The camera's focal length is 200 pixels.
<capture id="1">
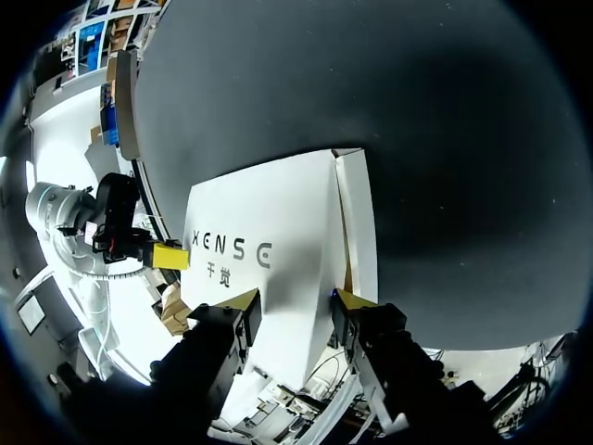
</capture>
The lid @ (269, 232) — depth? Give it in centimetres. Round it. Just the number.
13
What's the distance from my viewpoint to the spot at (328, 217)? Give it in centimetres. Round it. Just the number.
11
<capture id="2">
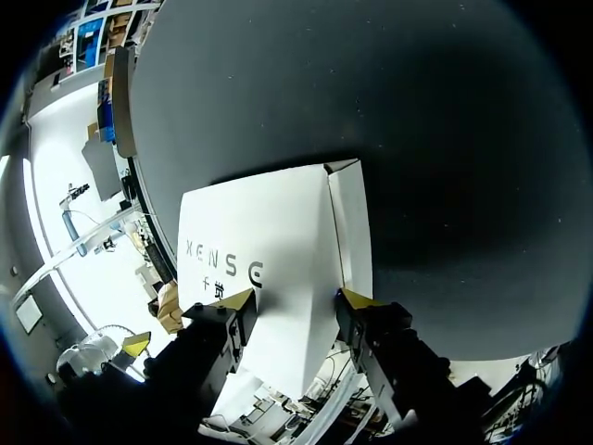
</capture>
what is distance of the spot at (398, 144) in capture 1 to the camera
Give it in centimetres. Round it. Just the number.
10
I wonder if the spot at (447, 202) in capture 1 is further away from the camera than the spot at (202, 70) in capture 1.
No
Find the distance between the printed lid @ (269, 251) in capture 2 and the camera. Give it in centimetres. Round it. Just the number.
11
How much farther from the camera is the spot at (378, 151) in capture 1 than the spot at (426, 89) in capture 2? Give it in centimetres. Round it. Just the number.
4
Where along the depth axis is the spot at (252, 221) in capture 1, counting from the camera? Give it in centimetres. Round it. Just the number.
14
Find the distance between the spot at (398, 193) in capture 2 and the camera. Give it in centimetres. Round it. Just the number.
11
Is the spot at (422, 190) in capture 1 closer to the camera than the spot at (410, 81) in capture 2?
No
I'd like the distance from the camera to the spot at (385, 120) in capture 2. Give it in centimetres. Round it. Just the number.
9
